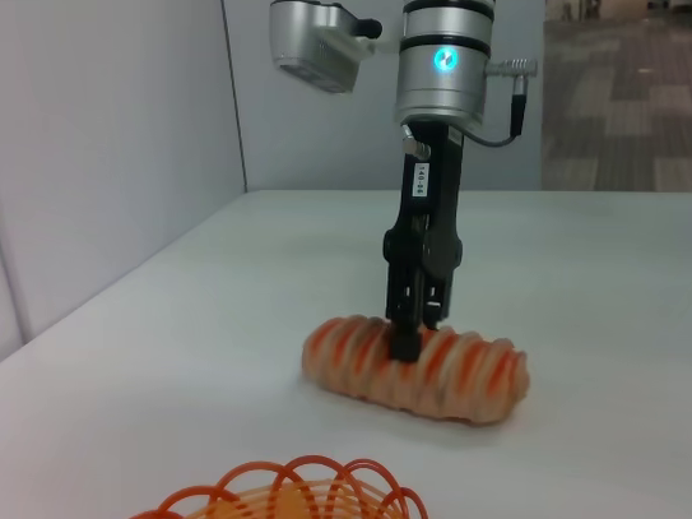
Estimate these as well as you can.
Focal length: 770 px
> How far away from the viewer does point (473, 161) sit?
89.7 centimeters
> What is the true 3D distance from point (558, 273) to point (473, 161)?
29.5 centimeters
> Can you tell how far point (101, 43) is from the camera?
67.2 centimeters
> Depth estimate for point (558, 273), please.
63.1 centimeters
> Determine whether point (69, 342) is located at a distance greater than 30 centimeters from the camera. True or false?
true
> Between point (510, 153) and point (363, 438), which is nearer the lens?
point (363, 438)
